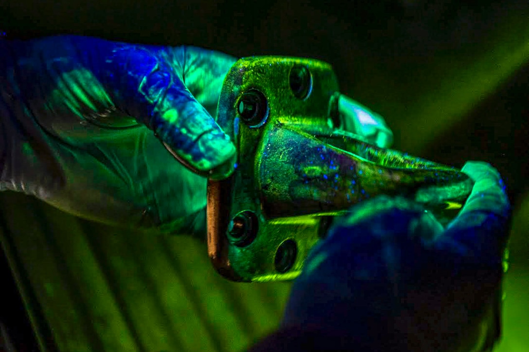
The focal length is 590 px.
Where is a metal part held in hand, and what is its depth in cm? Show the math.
Location: (302, 168)
Opposite edges: (209, 181), (465, 175)
Apparent size = sqrt((465 - 209)^2 + (181 - 175)^2) = 256 px
Real size: about 11.0 cm
Distance from the camera = focal length * real size / apparent size = 590 * 11.0 / 256 = 25.4 cm
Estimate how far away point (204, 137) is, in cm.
23.0
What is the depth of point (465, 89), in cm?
34.3
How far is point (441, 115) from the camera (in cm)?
35.7
